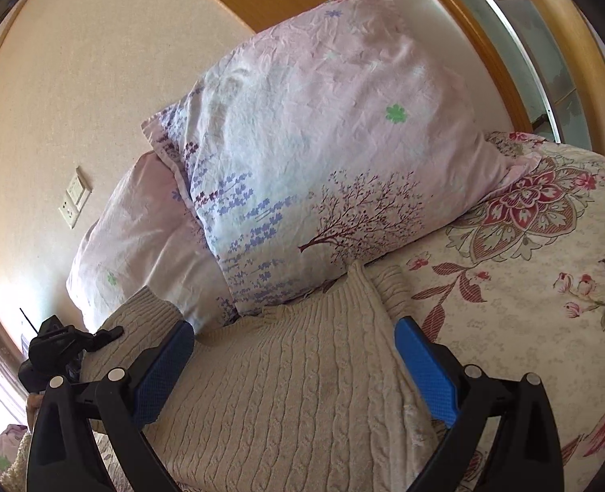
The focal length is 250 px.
[request] Pixel 260,206: less than 20 centimeters from camera?
[A] Yes
[B] No
[reply] B
[request] Depth to pixel 497,189, please.
[A] 21 centimeters
[B] 43 centimeters
[C] 5 centimeters
[D] 10 centimeters
[reply] A
[request] How far back from the lens is pixel 331,41?
[A] 11 centimeters
[B] 47 centimeters
[C] 23 centimeters
[reply] C
[request] Is the gap between the camera and pixel 189,206 smaller than 80 centimeters?
[A] No
[B] Yes
[reply] B
[request] How far from the camera would you say pixel 475,338 is?
[A] 26 centimeters
[B] 13 centimeters
[reply] B
[request] What is the Euclidean distance between pixel 331,41 and pixel 260,206?
[A] 5 centimeters
[B] 11 centimeters
[C] 23 centimeters
[reply] C
[request] Does pixel 197,275 sit beyond the 52 centimeters mark from the camera?
[A] No
[B] Yes
[reply] A
[request] Please determine how far apart pixel 153,127 and pixel 475,338 are.
[A] 54 centimeters
[B] 38 centimeters
[reply] A
